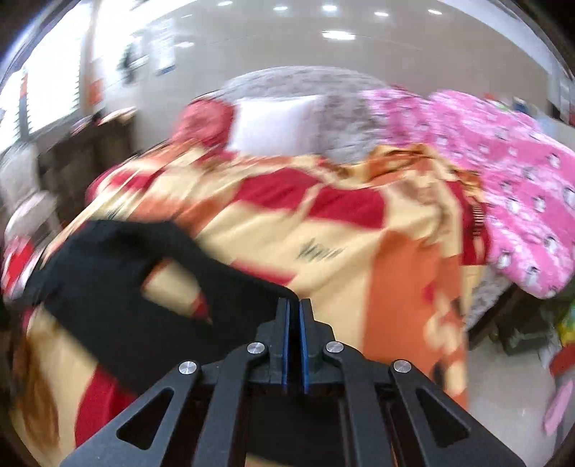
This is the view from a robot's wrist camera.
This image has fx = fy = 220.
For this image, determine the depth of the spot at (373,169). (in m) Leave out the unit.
0.622

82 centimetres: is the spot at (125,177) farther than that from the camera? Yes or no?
no

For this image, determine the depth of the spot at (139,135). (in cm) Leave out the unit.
144.1

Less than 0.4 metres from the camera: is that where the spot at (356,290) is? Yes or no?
yes

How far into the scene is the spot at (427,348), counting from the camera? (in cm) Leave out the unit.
16.7

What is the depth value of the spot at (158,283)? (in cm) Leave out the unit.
23.8

